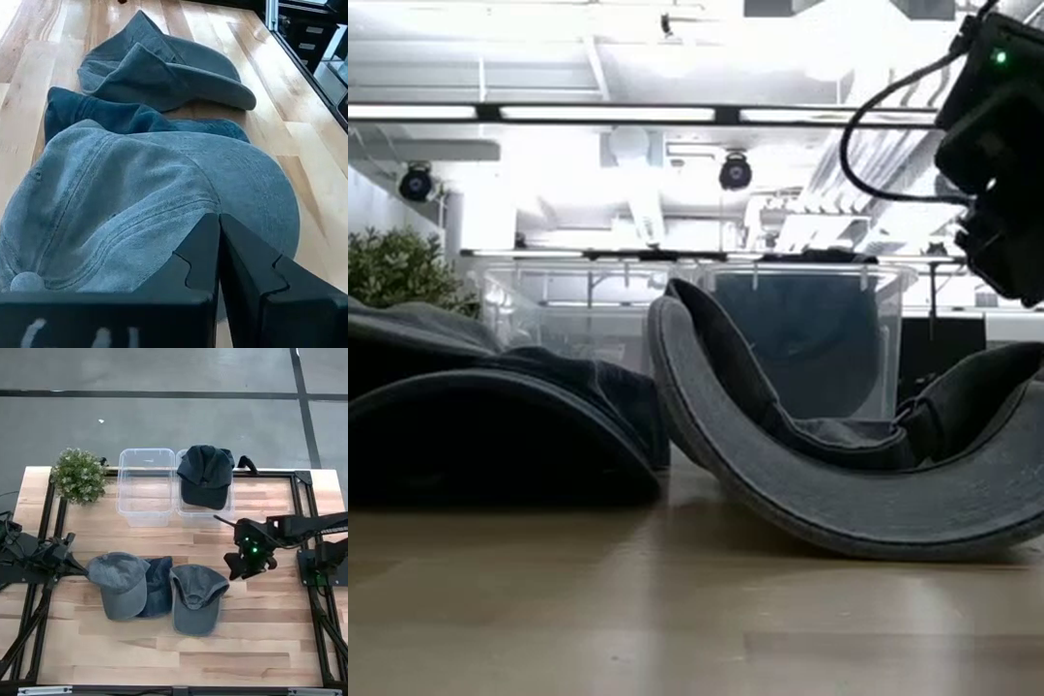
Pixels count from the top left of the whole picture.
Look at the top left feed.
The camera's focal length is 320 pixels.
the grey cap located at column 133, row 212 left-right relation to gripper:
Left.
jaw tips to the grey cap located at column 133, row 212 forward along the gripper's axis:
79 millimeters.
